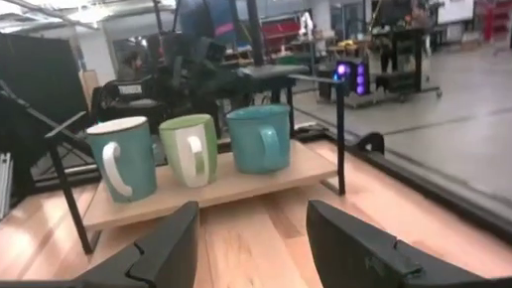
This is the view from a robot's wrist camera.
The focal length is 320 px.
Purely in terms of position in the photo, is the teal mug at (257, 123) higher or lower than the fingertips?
In the photo, the teal mug at (257, 123) appears higher than the fingertips.
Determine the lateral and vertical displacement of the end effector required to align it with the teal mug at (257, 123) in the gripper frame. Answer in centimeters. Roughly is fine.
Go 4 cm right and 7 cm down.
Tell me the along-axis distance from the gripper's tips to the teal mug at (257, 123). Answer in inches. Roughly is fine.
The teal mug at (257, 123): 15 in.
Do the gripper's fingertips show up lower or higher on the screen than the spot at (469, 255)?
In the image, the gripper's fingertips appear higher than the spot at (469, 255).
